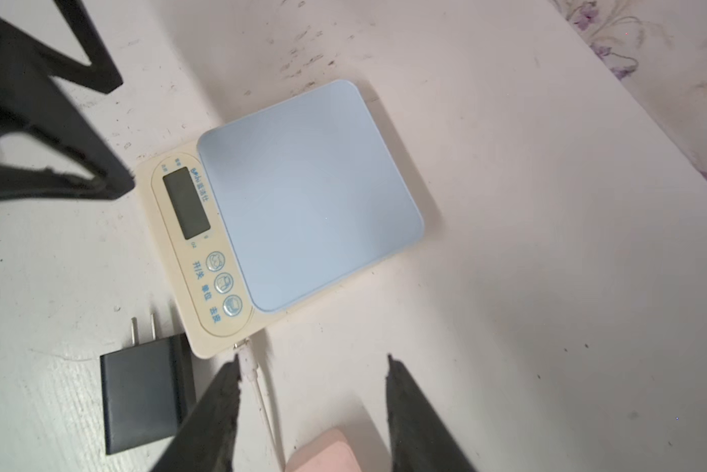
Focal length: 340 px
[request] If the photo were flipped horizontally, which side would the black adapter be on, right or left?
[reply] right
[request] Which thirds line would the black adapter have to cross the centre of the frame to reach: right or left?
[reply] right
